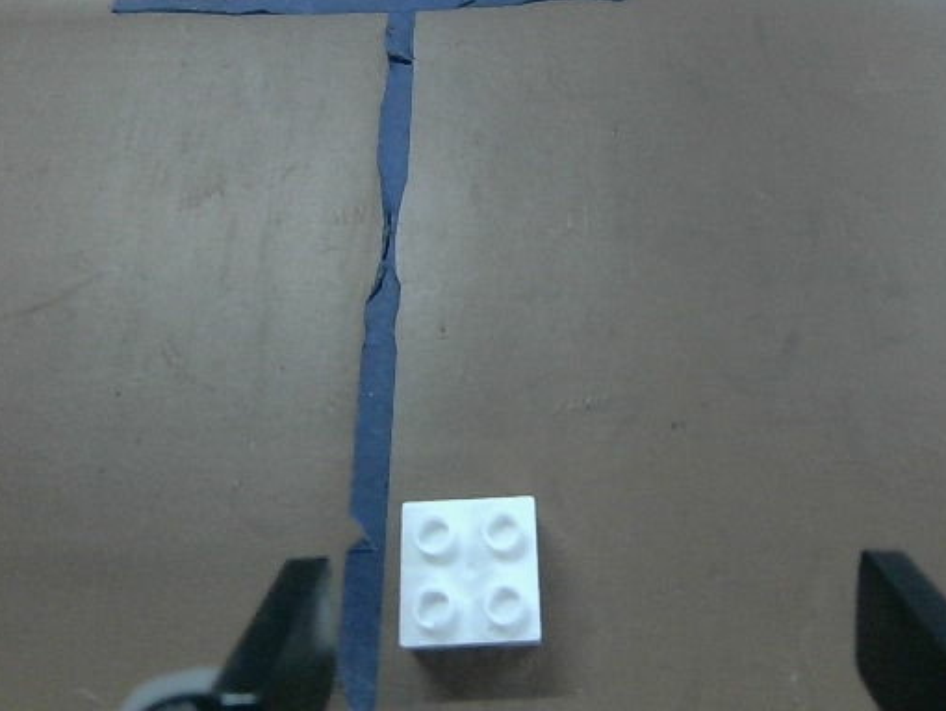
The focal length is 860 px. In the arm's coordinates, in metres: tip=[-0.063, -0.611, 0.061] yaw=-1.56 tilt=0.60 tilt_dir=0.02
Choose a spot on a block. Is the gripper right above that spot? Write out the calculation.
Block: at (468, 552)
Spot straight below the gripper: (580, 612)
Offset right in the picture: about -0.026 m
Offset up in the picture: about 0.011 m
Picture right, in the arm's axes = (cos(yaw), sin(yaw)) = (cos(-1.56), sin(-1.56)) = (0.011, -1.000)
Picture up, in the arm's axes = (-sin(yaw), cos(yaw)) = (1.000, 0.011)
Move = offset right * picture right + offset up * picture up = -0.026 * (0.011, -1.000) + 0.011 * (1.000, 0.011) = (0.011, 0.026) m
Goal = tip + move = (-0.063, -0.611) + (0.011, 0.026) = (-0.052, -0.585) m
Distance to move = sqrt(0.011^2 + 0.026^2) = 0.028 m
Lined up (within 0.02 m)? 0.028 >= 0.02, so no
